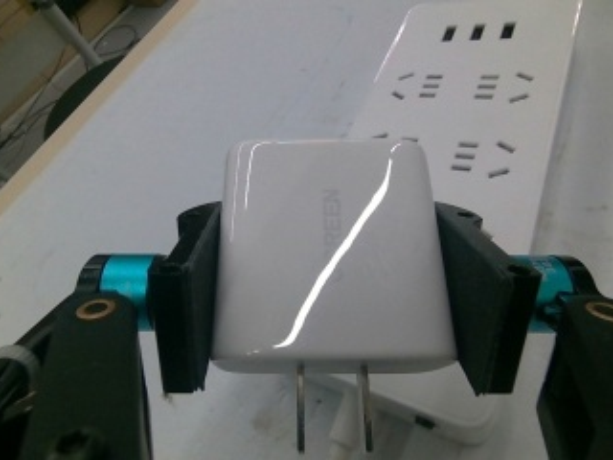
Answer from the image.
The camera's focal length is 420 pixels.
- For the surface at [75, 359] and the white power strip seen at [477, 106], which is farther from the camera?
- Farther: the white power strip seen at [477, 106]
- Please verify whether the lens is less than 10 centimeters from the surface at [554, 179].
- Nope
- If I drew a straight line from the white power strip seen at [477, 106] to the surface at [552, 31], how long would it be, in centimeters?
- 5.5 centimeters or so.
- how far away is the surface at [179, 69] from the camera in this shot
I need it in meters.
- Around 0.358 meters.
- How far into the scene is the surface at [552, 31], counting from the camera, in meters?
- 0.198 meters.
